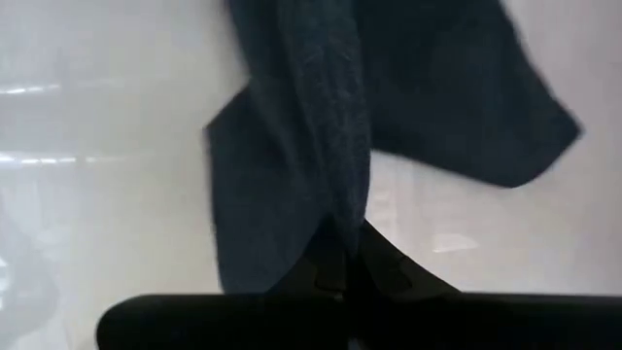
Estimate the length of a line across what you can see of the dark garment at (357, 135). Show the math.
Real span: about 26.5 cm
Opposite edges: (209, 149), (568, 116)
Span in pixels = sqrt((568 - 209)^2 + (149 - 116)^2) = 361 px
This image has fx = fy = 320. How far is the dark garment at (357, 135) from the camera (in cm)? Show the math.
Depth = focal length * real span / span in pixels = 320 * 26.5 / 361 = 23.5 cm
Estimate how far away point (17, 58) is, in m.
0.205
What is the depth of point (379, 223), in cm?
23.6
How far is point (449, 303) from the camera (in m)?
0.037
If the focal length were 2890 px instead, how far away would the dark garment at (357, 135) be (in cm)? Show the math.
Depth = focal length * real span / span in pixels = 2890 * 26.5 / 361 = 212.1 cm
